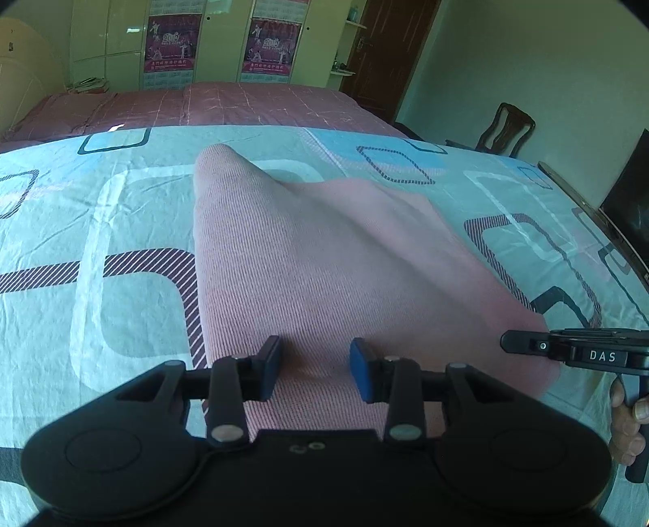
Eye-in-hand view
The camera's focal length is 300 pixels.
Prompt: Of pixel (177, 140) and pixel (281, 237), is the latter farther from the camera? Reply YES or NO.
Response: NO

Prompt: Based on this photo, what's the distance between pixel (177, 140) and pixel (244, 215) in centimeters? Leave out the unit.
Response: 24.4

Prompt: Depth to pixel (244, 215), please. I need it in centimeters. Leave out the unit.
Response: 19.9

